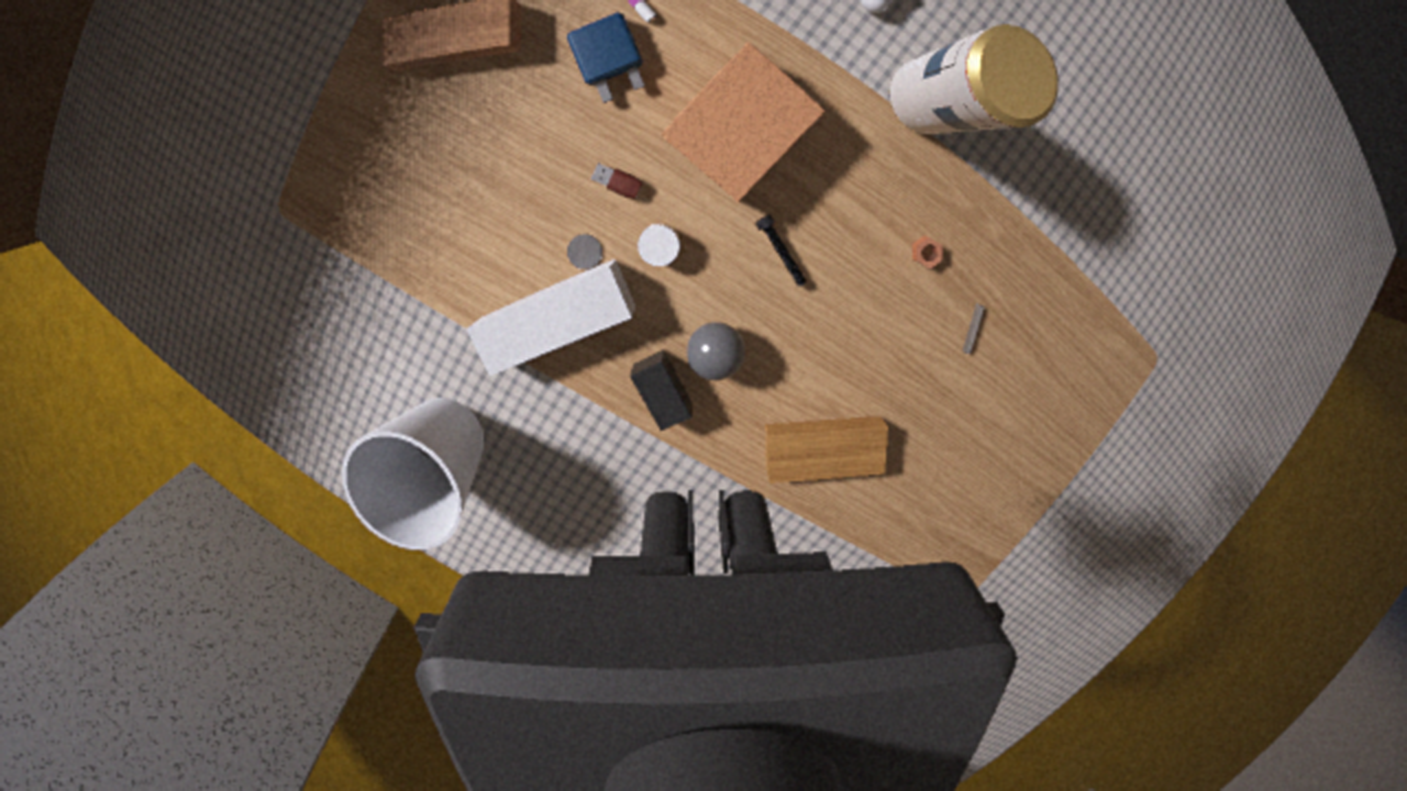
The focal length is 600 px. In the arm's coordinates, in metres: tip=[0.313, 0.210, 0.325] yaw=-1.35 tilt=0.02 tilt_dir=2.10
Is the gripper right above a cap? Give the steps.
Cap: at (658, 244)
Spot straight below the gripper: (701, 310)
Offset right in the image ≈ -0.028 m
Offset up in the image ≈ 0.048 m
Image right, in the arm's axes = (cos(yaw), sin(yaw)) = (cos(-1.35), sin(-1.35)) = (0.219, -0.976)
Image up, in the arm's axes = (-sin(yaw), cos(yaw)) = (0.976, 0.219)
Move = offset right * image right + offset up * image up = -0.028 * (0.219, -0.976) + 0.048 * (0.976, 0.219) = (0.041, 0.038) m
New position = tip + move = (0.313, 0.210) + (0.041, 0.038) = (0.354, 0.248) m
Distance to move = sqrt(0.041^2 + 0.038^2) = 0.056 m
Lined up (within 0.02 m)? 0.056 >= 0.02, so no
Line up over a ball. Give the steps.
Ball: at (715, 350)
Spot straight below the gripper: (701, 310)
Offset right in the image ≈ 0.008 m
Offset up in the image ≈ -0.017 m
Image right, in the arm's axes = (cos(yaw), sin(yaw)) = (cos(-1.35), sin(-1.35)) = (0.219, -0.976)
Image up, in the arm's axes = (-sin(yaw), cos(yaw)) = (0.976, 0.219)
Move = offset right * image right + offset up * image up = 0.008 * (0.219, -0.976) + (-0.017) * (0.976, 0.219) = (-0.015, -0.012) m
New position = tip + move = (0.313, 0.210) + (-0.015, -0.012) = (0.298, 0.198) m
Distance to move = sqrt((-0.015)^2 + (-0.012)^2) = 0.019 m
Lined up to begin with (within 0.02 m)? 0.019 < 0.02, so yes
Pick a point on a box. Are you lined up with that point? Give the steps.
Box: at (741, 121)
Spot straight below the gripper: (701, 310)
Offset right in the image ≈ 0.024 m
Offset up in the image ≈ 0.127 m
Image right, in the arm's axes = (cos(yaw), sin(yaw)) = (cos(-1.35), sin(-1.35)) = (0.219, -0.976)
Image up, in the arm's axes = (-sin(yaw), cos(yaw)) = (0.976, 0.219)
Move = offset right * image right + offset up * image up = 0.024 * (0.219, -0.976) + 0.127 * (0.976, 0.219) = (0.129, 0.004) m
New position = tip + move = (0.313, 0.210) + (0.129, 0.004) = (0.442, 0.214) m
Distance to move = sqrt(0.129^2 + 0.004^2) = 0.129 m
Lined up (within 0.02 m)? 0.129 >= 0.02, so no
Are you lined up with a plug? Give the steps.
Plug: at (616, 181)
Spot straight below the gripper: (701, 310)
Offset right in the image ≈ -0.054 m
Offset up in the image ≈ 0.091 m
Image right, in the arm's axes = (cos(yaw), sin(yaw)) = (cos(-1.35), sin(-1.35)) = (0.219, -0.976)
Image up, in the arm's axes = (-sin(yaw), cos(yaw)) = (0.976, 0.219)
Move = offset right * image right + offset up * image up = -0.054 * (0.219, -0.976) + 0.091 * (0.976, 0.219) = (0.077, 0.073) m
New position = tip + move = (0.313, 0.210) + (0.077, 0.073) = (0.390, 0.283) m
Distance to move = sqrt(0.077^2 + 0.073^2) = 0.106 m
Lined up (within 0.02 m)? 0.106 >= 0.02, so no
